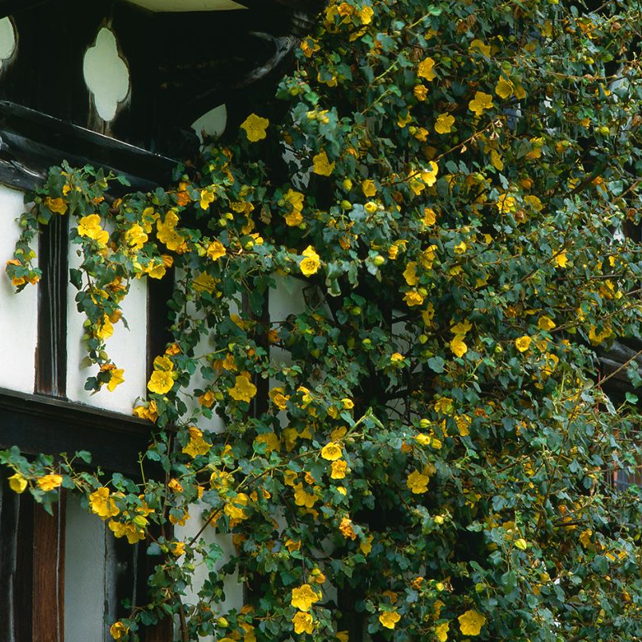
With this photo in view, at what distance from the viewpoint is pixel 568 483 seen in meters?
15.1

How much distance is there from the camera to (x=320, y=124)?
14269 millimetres

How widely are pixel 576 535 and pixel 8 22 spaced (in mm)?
3736

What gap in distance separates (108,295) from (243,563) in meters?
1.53

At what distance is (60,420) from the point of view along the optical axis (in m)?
13.1

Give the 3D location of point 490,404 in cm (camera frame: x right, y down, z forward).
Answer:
(74, 36, 1542)

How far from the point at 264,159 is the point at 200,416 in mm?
1520

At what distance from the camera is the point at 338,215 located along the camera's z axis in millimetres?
14482

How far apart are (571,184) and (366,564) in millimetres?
2702

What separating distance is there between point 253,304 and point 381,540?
1.11 metres

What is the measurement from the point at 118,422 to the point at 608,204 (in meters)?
3.60

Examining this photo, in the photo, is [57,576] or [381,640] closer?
[57,576]

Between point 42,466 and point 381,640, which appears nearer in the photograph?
point 42,466

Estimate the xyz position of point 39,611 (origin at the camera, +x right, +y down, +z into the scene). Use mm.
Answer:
(-1028, 1060, 12973)

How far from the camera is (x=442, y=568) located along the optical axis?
1482cm

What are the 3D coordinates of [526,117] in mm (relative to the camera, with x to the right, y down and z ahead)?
(949, -938, 16381)

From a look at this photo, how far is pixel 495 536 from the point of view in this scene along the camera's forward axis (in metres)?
14.1

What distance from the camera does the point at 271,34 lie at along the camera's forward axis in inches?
572

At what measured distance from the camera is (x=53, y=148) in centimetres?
1348

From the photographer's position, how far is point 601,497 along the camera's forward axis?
1522 cm
